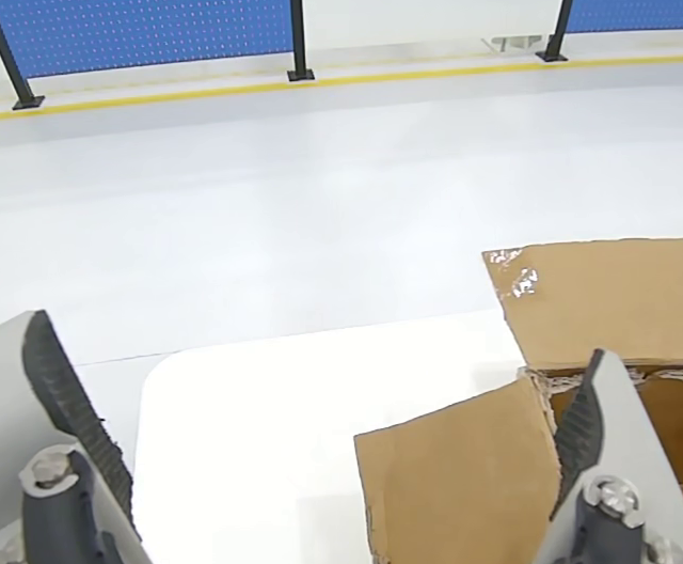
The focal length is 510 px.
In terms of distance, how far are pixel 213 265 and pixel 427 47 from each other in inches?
75.50

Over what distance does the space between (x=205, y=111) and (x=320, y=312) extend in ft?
4.85

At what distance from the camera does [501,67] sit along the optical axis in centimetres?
290.2

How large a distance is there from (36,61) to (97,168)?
2.854 feet

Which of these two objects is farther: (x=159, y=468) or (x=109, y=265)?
(x=109, y=265)

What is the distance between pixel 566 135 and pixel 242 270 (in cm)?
161.4

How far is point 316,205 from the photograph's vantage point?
195.3cm

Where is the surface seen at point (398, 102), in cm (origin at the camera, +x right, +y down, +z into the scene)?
(28.0, -87.9, 259.4)

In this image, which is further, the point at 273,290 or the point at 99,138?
the point at 99,138

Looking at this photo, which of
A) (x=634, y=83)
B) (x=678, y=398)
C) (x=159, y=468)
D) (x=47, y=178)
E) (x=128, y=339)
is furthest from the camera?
(x=634, y=83)

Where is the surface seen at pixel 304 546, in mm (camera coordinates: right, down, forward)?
(-28, 203, 376)

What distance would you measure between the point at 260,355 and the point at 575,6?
3.11 meters

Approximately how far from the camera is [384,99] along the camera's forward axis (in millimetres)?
2612

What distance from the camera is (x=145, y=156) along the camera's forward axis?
222.6cm

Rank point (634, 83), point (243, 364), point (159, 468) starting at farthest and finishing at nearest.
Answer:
point (634, 83) > point (243, 364) > point (159, 468)

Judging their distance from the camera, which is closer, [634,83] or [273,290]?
[273,290]

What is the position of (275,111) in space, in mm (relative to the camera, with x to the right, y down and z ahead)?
(-318, -819, 2533)

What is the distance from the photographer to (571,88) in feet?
8.88

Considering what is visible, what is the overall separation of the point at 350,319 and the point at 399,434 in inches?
44.41

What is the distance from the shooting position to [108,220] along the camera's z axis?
74.65 inches

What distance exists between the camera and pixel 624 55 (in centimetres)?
303.3

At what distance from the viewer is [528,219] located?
189.0cm

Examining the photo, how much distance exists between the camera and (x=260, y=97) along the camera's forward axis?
265.6 centimetres
